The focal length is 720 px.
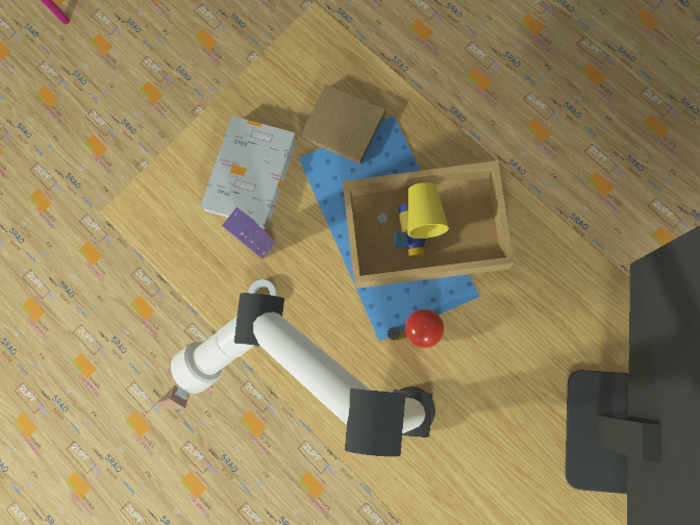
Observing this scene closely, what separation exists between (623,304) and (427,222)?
1.376ft

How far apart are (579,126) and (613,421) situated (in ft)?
4.202

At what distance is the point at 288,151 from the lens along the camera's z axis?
4.768 feet

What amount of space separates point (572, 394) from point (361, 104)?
0.704 m

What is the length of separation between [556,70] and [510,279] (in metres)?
1.164

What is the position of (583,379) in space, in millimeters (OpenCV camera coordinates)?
(442, 221, 1352)

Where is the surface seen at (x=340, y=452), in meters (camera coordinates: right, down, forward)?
(-0.019, 0.365, 1.378)

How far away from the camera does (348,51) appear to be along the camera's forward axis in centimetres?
151.4

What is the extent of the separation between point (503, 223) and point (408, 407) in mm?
471

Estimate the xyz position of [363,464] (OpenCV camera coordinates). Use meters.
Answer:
(0.025, 0.385, 1.371)

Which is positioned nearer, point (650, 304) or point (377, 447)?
point (377, 447)

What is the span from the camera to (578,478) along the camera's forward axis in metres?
1.324

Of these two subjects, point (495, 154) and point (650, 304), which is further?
point (495, 154)

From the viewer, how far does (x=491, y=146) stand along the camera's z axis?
2281mm

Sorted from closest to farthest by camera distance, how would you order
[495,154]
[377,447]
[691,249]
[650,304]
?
[377,447]
[691,249]
[650,304]
[495,154]

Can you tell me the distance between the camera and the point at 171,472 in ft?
7.205

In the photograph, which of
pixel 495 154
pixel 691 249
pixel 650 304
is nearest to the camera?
pixel 691 249

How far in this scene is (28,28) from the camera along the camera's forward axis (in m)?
2.491

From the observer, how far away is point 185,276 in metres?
1.462

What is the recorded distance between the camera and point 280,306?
3.489 ft

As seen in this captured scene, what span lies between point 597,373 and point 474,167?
0.454 meters

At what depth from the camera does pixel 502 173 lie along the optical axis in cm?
144.2
